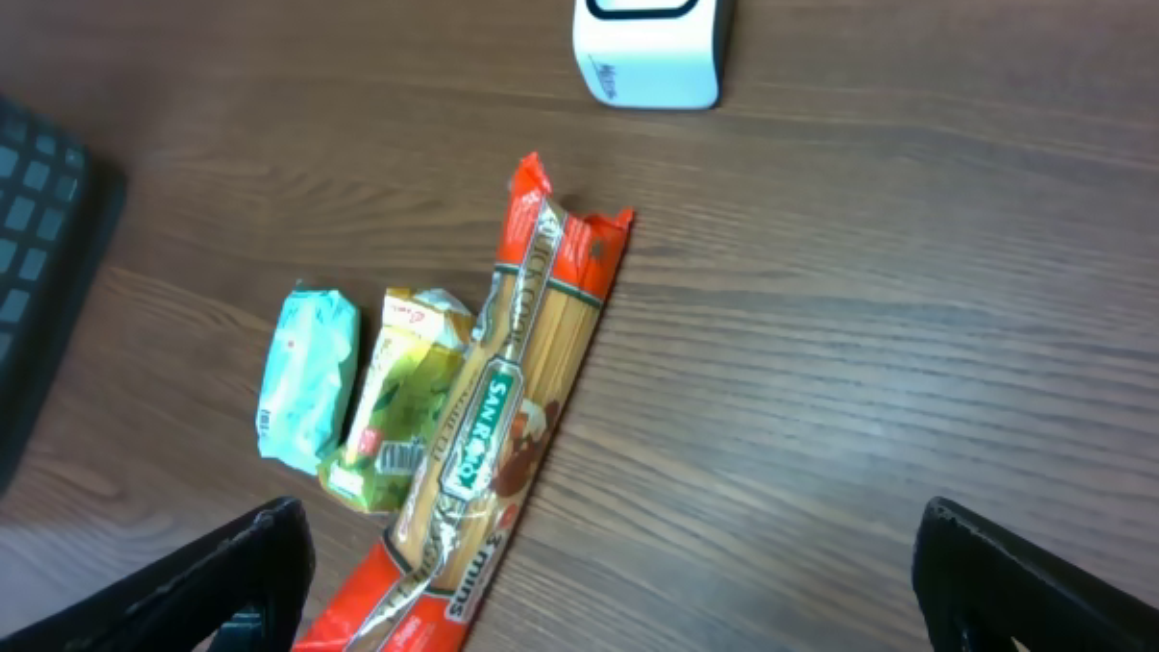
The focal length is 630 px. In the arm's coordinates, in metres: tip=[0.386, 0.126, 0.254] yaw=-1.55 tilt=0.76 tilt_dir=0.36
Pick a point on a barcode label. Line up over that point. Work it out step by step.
Barcode label: at (398, 458)
Going straight down, the gripper lands at: (758, 498)
Error right in the image ≈ -0.207 m
Error up in the image ≈ 0.021 m
Image right, in the arm's axes = (cos(yaw), sin(yaw)) = (cos(-1.55), sin(-1.55)) = (0.021, -1.000)
Image up, in the arm's axes = (-sin(yaw), cos(yaw)) = (1.000, 0.021)
Move = error right * image right + error up * image up = -0.207 * (0.021, -1.000) + 0.021 * (1.000, 0.021) = (0.017, 0.207) m
Target = tip + move = (0.386, 0.126) + (0.017, 0.207) = (0.403, 0.333) m
Distance to move = sqrt(0.017^2 + 0.207^2) = 0.208 m
Lined up already (within 0.02 m)? 0.208 >= 0.02, so no
